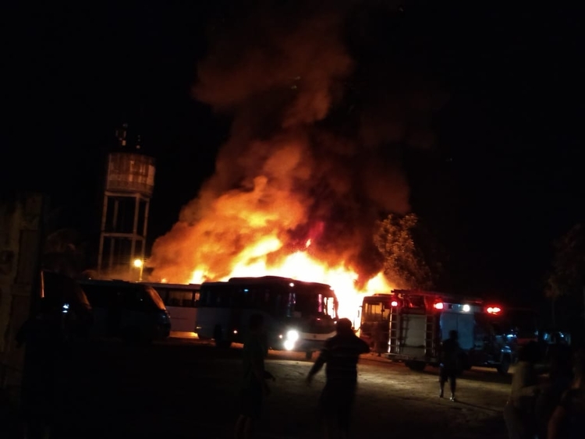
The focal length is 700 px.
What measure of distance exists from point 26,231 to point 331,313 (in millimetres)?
16999

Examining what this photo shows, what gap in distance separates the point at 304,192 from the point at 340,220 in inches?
130

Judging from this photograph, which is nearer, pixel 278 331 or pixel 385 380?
pixel 385 380

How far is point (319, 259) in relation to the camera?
42375 mm

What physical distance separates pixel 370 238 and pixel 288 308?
19294 millimetres

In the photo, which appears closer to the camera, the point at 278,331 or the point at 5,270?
the point at 5,270

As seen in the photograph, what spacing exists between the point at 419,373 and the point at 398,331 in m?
1.59

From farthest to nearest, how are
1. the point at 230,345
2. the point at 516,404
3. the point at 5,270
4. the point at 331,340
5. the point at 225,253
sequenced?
the point at 225,253 > the point at 230,345 > the point at 5,270 > the point at 331,340 > the point at 516,404

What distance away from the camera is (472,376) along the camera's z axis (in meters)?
22.7

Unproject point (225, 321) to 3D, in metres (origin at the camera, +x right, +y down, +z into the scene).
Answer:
(-2.70, 4.09, 28.09)

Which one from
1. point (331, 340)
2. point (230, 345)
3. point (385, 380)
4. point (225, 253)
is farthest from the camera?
point (225, 253)

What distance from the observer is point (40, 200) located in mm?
10414

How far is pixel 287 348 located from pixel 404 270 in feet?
63.6

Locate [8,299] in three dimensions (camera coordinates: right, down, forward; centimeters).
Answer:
(-417, 117, 1033)

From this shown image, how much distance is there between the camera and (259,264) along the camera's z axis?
40906 mm

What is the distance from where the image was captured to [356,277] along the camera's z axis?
141 ft

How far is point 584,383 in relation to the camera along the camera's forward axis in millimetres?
6109

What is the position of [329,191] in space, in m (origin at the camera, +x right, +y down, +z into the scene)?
(2.24, -1.70, 42.41)

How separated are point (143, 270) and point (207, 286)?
1748 cm

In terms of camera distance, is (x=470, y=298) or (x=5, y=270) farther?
(x=470, y=298)

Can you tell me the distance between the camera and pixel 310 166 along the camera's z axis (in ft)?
136

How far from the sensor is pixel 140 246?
162 feet

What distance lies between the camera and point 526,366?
24.5ft
